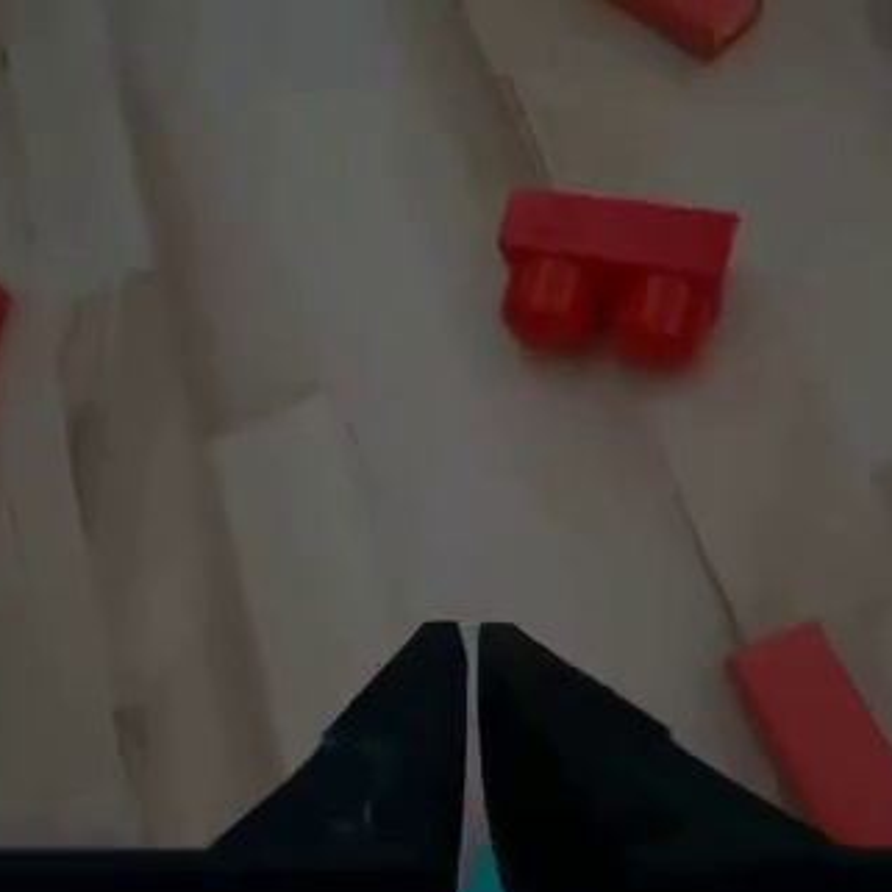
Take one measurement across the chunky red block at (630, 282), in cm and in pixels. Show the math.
True size ≈ 5.7 cm
Edges: (513, 268), (720, 294)
Size in pixels = √((720 − 513)² + (294 − 268)²) = 209 px
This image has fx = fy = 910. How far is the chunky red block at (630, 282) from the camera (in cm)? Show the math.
Distance from the camera = focal length × true size / size in pixels = 910 × 5.7 / 209 = 24.8 cm
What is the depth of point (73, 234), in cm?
35.1
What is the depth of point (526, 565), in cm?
26.4
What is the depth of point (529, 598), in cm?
26.0
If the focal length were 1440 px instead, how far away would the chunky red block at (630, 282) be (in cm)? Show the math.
Distance from the camera = focal length × true size / size in pixels = 1440 × 5.7 / 209 = 39.3 cm
